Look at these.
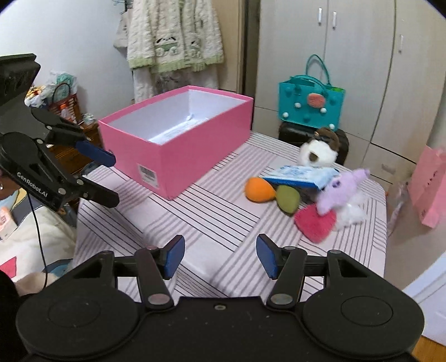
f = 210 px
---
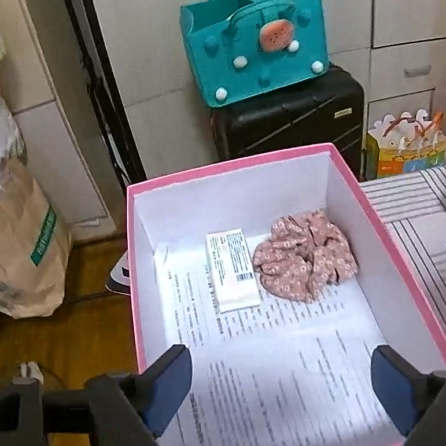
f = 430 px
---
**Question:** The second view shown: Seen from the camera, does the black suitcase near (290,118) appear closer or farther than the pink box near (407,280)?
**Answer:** farther

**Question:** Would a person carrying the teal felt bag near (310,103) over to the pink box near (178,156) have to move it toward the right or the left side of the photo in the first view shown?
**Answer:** left

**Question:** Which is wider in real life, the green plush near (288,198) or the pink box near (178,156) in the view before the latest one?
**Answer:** pink box

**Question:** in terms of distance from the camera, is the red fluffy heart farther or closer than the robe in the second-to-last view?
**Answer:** closer

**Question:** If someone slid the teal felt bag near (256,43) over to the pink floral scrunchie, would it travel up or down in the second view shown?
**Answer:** down

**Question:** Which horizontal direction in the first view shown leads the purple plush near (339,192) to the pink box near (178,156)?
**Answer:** left

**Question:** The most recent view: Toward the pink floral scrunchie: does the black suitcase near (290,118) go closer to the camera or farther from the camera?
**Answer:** closer

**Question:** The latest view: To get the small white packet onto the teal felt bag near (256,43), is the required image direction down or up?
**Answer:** up

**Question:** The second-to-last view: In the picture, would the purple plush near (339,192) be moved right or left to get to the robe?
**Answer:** left

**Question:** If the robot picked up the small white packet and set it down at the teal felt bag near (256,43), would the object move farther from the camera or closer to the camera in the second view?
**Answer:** farther

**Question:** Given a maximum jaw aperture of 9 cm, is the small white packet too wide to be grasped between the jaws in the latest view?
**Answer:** no

